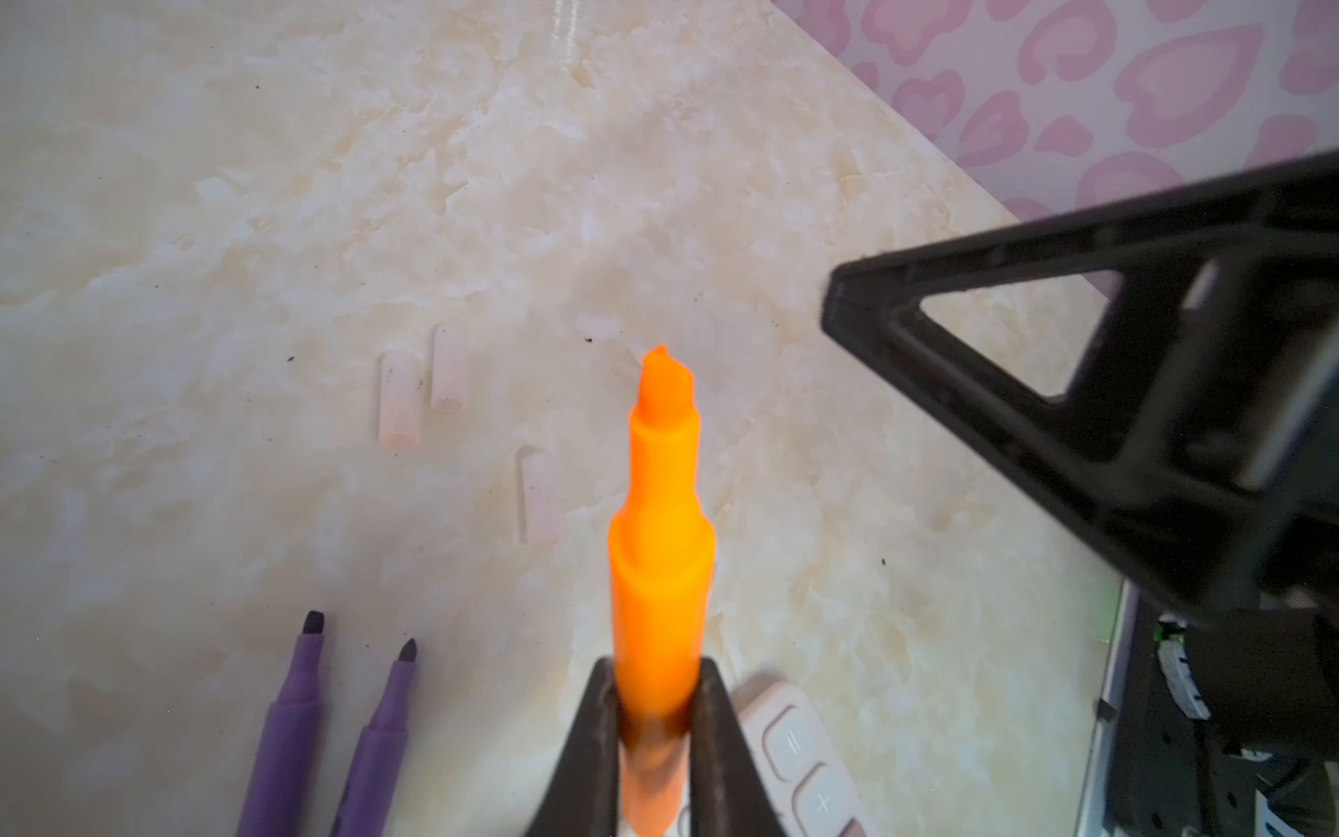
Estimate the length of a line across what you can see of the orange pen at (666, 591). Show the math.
Physical size ≈ 1.4 cm
Edge pixels: (611, 591), (708, 591)
Size in the image = 708 - 611 = 97 px
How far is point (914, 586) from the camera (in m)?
0.245
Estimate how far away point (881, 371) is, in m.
0.106
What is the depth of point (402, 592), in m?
0.182
